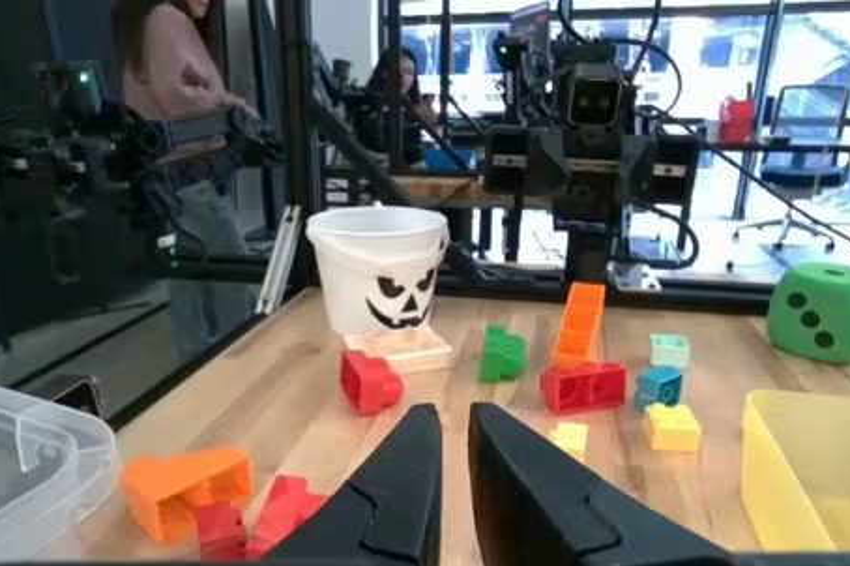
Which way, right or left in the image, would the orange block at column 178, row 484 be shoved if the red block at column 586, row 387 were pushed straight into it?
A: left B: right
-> A
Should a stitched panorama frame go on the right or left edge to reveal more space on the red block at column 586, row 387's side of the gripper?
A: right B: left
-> A
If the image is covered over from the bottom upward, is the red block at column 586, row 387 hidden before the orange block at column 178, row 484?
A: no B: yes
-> A
